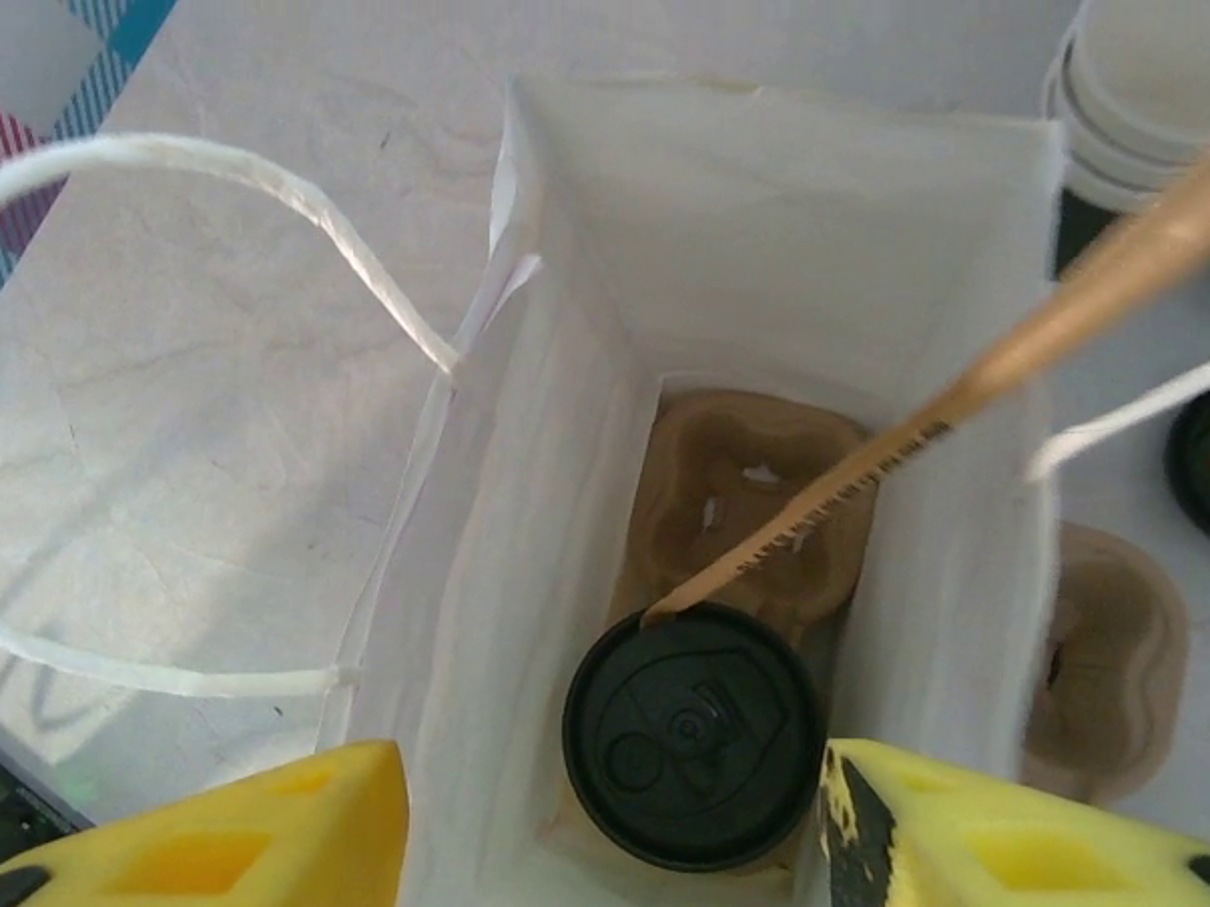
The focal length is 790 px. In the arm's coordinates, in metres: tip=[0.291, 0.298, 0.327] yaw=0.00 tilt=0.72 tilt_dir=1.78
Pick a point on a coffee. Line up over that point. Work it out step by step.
Coffee: at (695, 737)
Where the gripper would land: (706, 718)
Offset right in the picture ~ -0.004 m
Offset up in the picture ~ -0.006 m
Picture right, in the arm's axes = (cos(yaw), sin(yaw)) = (cos(0.00), sin(0.00)) = (1.000, 0.000)
Picture up, in the arm's axes = (-sin(yaw), cos(yaw)) = (0.000, 1.000)
Move = offset right * picture right + offset up * picture up = -0.004 * (1.000, 0.000) + (-0.006) * (0.000, 1.000) = (-0.004, -0.006) m
Goal = tip + move = (0.291, 0.298) + (-0.004, -0.006) = (0.287, 0.292) m
Distance to move = sqrt((-0.004)**2 + (-0.006)**2) = 0.007 m
Already lined up (within 0.02 m)? 0.007 < 0.02, so yes
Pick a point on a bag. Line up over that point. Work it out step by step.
Bag: at (767, 221)
Where the gripper would land: (706, 718)
Offset right in the picture ~ 0.027 m
Offset up in the picture ~ 0.127 m
Picture right, in the arm's axes = (cos(yaw), sin(yaw)) = (cos(0.00), sin(0.00)) = (1.000, 0.000)
Picture up, in the arm's axes = (-sin(yaw), cos(yaw)) = (0.000, 1.000)
Move = offset right * picture right + offset up * picture up = 0.027 * (1.000, 0.000) + 0.127 * (0.000, 1.000) = (0.027, 0.127) m
Goal = tip + move = (0.291, 0.298) + (0.027, 0.127) = (0.318, 0.425) m
Distance to move = sqrt(0.027**2 + 0.127**2) = 0.130 m
Already lined up (within 0.02 m)? 0.130 >= 0.02, so no
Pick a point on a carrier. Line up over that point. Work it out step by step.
Carrier: at (747, 500)
Where the gripper would land: (706, 718)
Offset right in the picture ~ 0.017 m
Offset up in the picture ~ 0.102 m
Picture right, in the arm's axes = (cos(yaw), sin(yaw)) = (cos(0.00), sin(0.00)) = (1.000, 0.000)
Picture up, in the arm's axes = (-sin(yaw), cos(yaw)) = (0.000, 1.000)
Move = offset right * picture right + offset up * picture up = 0.017 * (1.000, 0.000) + 0.102 * (0.000, 1.000) = (0.017, 0.102) m
Goal = tip + move = (0.291, 0.298) + (0.017, 0.102) = (0.308, 0.400) m
Distance to move = sqrt(0.017**2 + 0.102**2) = 0.103 m
Already lined up (within 0.02 m)? 0.103 >= 0.02, so no
